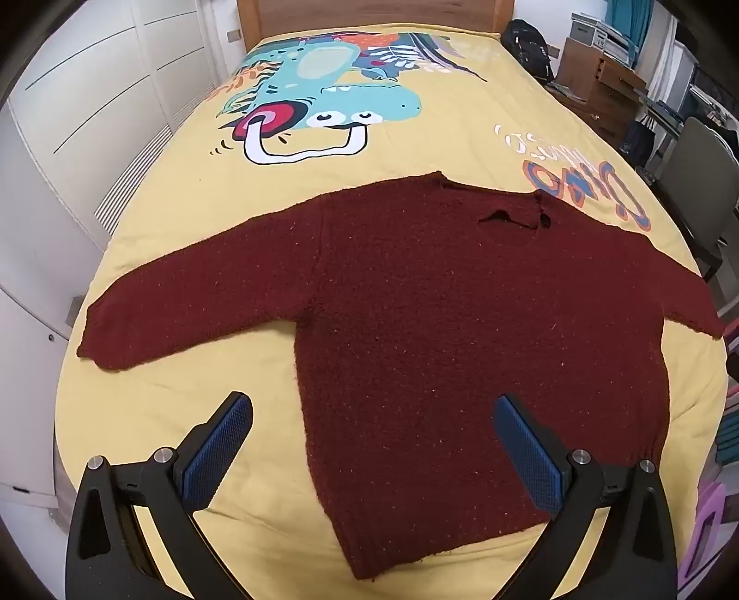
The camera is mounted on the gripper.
The dark red knitted sweater seen at (415, 300) — depth? Answer in a sentence.
In camera coordinates, the dark red knitted sweater seen at (415, 300) has a depth of 28.0 cm.
For this image, determine the depth of the point at (473, 479). Answer in a sentence.
Seen from the camera, the point at (473, 479) lies at a depth of 20.5 cm.
Looking at this photo, is the yellow bedspread seen at (184, 415) or the point at (408, 160) farther from where the picture was taken? Answer in a sentence.
Of the yellow bedspread seen at (184, 415) and the point at (408, 160), the one sitting further away is the point at (408, 160).
Is it the point at (497, 350) or the point at (196, 434) that's farther from the camera? Answer in a sentence.
In this photo, of the point at (497, 350) and the point at (196, 434), the more distant one is the point at (497, 350).
At what distance from the camera does the point at (200, 157) appear? Tell me briefly.
The depth of the point at (200, 157) is 45.0 cm.
